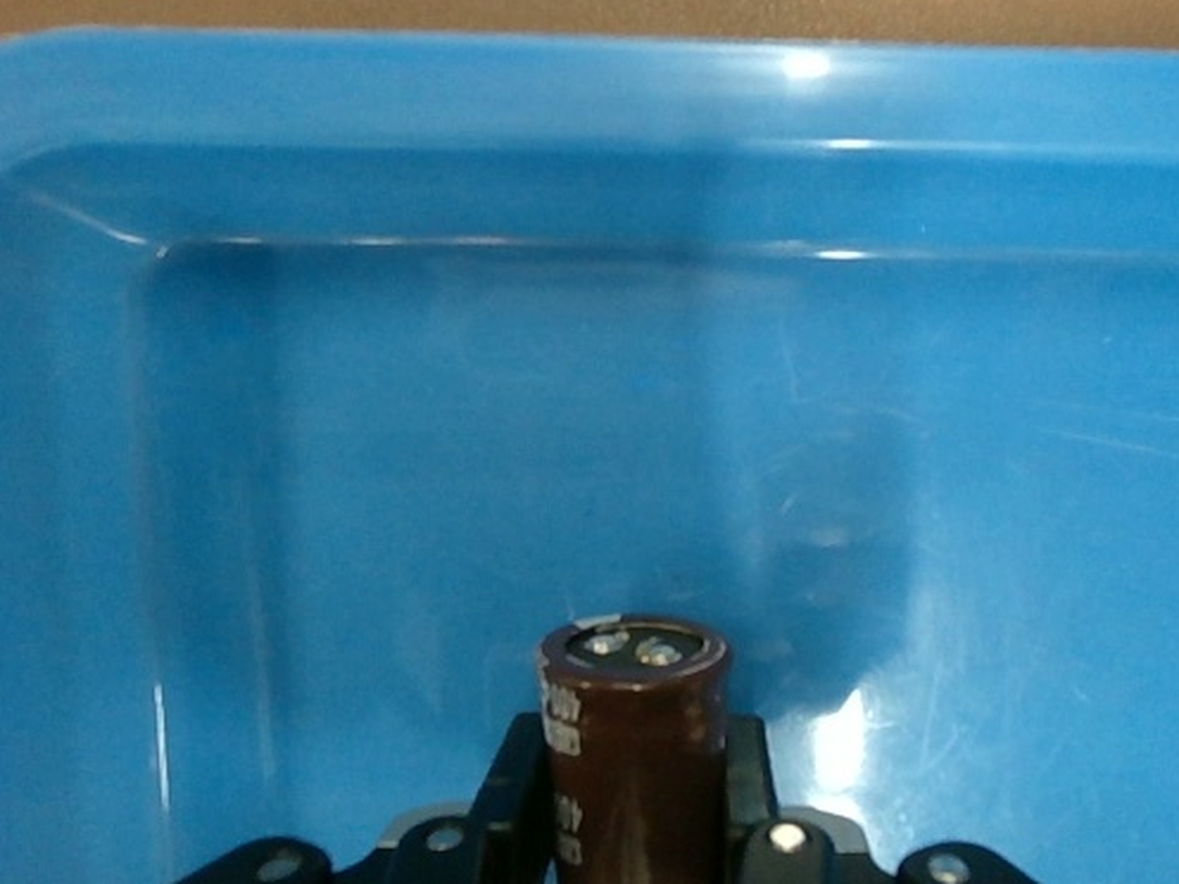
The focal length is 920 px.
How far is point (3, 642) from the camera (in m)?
0.133
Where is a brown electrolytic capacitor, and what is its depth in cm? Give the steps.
Position in the image: (631, 683)
Endpoints: (557, 815), (721, 815)
Apparent size = 721 - 557 = 164 px
True size ≈ 2.4 cm
Depth = focal length * true size / apparent size = 920 * 2.4 / 164 = 13.5 cm
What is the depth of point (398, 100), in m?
0.117
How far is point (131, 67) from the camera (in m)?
0.116
